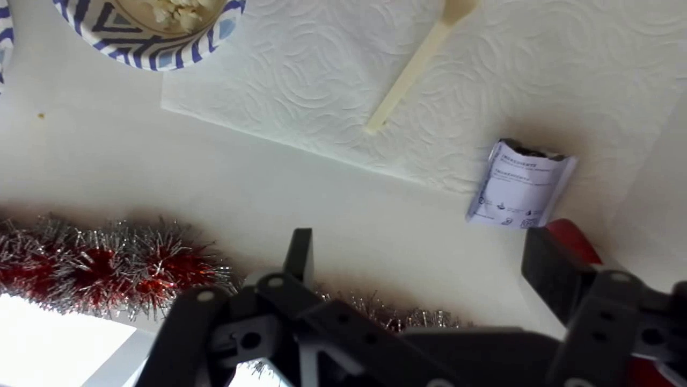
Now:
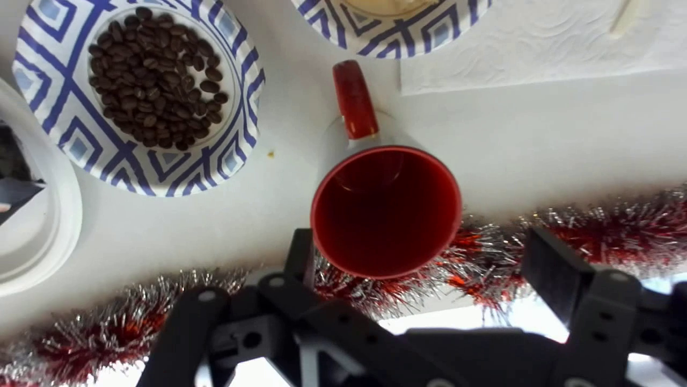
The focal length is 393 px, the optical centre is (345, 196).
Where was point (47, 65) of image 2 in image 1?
out of view
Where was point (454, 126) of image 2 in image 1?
[211, 157]
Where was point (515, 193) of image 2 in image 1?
[265, 249]
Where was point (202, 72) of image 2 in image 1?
out of view
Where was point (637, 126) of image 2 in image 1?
[388, 229]
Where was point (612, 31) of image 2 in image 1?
[365, 125]
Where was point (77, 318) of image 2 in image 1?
out of view
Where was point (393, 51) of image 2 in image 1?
[121, 56]
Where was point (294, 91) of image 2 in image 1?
[69, 66]
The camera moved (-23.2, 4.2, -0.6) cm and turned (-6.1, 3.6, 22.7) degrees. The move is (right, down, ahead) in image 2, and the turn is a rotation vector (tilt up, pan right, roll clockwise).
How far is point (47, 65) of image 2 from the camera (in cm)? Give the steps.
In image 1: out of view, so can't triangulate
Depth by eye: about 25.2 cm
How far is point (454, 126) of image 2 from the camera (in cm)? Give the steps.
In image 1: (211, 157)
Lens distortion: small
Corrected for the turn = (211, 157) rotated by (6.1, -3.6, -22.7) degrees = (169, 176)
Disparity in x = 169 - 454 = -285 px
Pixels from centre = 169 - 345 = -176 px
Depth = (focal length * move right - pixels from centre * move ahead) / disparity = (393 * (-23.2) - (-176) * (-0.6)) / (-285) = (-9117.6 - 105.6) / (-285) = -9223.2 / (-285) = 32.4 cm
